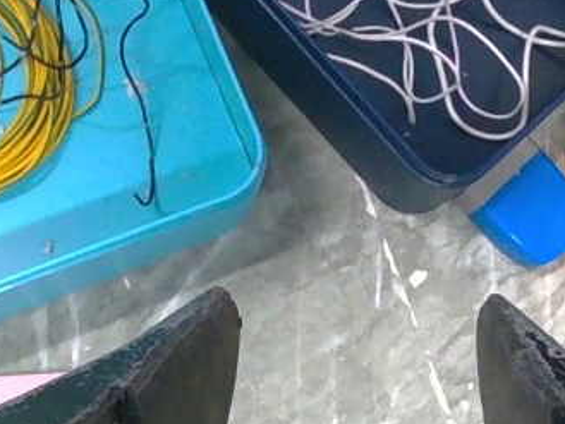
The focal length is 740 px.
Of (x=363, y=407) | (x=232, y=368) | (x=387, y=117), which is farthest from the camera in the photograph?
(x=387, y=117)

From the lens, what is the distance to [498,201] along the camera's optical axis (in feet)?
1.051

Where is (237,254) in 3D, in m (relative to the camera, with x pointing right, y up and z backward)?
(-0.018, -0.018, -0.326)

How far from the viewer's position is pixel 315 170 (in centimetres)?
33.7

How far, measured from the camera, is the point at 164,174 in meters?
0.327

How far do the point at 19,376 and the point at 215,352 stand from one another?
0.199 m

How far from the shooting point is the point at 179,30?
1.120 feet

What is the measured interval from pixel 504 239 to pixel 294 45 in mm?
125

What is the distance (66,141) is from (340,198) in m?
0.119

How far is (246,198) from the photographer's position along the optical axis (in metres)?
0.286

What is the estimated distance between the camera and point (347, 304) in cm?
32.6

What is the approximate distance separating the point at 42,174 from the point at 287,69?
110 mm

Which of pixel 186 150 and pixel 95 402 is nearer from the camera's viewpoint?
pixel 95 402

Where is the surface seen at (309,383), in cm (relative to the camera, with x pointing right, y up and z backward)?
(1.2, -7.3, -31.7)

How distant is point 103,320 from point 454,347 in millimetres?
150

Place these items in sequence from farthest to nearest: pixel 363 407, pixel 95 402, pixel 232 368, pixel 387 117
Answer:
1. pixel 387 117
2. pixel 363 407
3. pixel 232 368
4. pixel 95 402

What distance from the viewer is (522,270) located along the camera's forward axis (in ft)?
1.104

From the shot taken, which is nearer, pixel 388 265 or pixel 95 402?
pixel 95 402

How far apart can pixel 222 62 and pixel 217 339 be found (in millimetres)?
176

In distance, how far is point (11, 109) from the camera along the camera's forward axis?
32.6 cm

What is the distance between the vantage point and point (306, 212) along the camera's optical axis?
1.090ft

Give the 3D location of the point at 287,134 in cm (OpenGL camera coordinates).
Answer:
(0.3, 3.5, -33.9)

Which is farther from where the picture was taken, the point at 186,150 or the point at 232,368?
the point at 186,150
